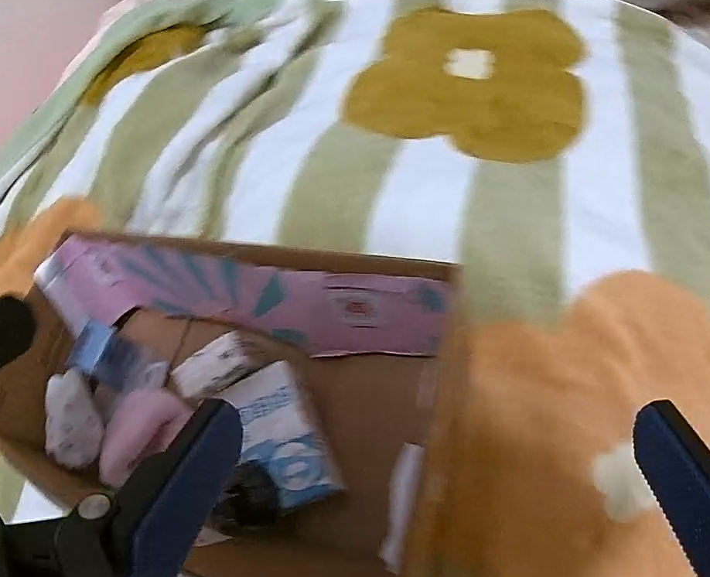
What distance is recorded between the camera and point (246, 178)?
0.413 meters

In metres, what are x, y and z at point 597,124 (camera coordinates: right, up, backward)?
(0.214, 0.148, -0.368)

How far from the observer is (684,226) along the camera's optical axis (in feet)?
0.988

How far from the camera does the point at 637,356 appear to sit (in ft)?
0.868

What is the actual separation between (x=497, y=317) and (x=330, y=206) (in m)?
0.153

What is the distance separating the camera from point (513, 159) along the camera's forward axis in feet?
1.229

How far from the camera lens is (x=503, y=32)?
451 mm

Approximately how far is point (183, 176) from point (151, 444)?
0.255m

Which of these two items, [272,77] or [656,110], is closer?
[656,110]

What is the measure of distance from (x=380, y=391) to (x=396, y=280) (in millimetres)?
92

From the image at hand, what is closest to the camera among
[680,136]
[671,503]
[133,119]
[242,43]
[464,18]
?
[671,503]

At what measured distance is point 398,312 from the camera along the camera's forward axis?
10.24 inches

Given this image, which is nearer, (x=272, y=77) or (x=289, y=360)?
(x=289, y=360)

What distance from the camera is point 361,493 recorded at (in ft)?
0.871

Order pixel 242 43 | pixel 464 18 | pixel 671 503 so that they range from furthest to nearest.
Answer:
pixel 242 43
pixel 464 18
pixel 671 503

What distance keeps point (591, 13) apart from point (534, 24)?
0.081 metres

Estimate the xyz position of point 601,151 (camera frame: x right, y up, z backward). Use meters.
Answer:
(0.208, 0.118, -0.356)

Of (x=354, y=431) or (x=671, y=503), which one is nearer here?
(x=671, y=503)

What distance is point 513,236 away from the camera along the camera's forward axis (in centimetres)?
31.8

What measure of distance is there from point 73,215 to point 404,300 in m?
0.356

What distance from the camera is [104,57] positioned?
46.3 centimetres

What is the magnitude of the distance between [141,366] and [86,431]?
0.081 metres

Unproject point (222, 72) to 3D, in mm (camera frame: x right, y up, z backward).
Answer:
(-159, 241, -490)
